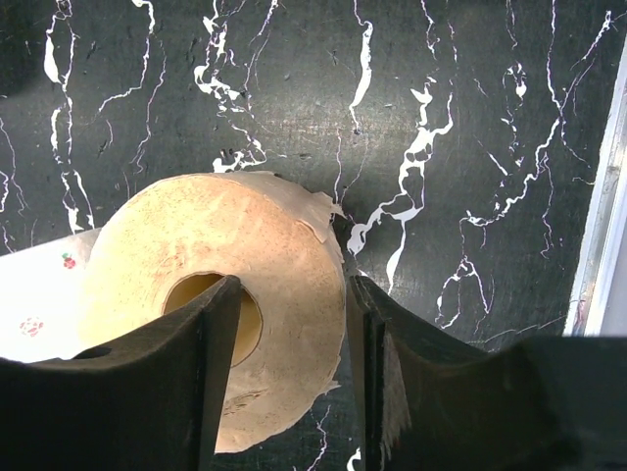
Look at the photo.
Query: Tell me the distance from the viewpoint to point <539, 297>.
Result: Close to 24.8 centimetres.
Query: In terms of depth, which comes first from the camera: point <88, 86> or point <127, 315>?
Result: Point <127, 315> sits closer.
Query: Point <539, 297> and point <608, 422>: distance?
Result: Just about 25.1 centimetres.
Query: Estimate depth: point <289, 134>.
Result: About 24.0 centimetres from the camera.
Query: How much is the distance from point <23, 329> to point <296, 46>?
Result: The distance is about 20.7 centimetres.
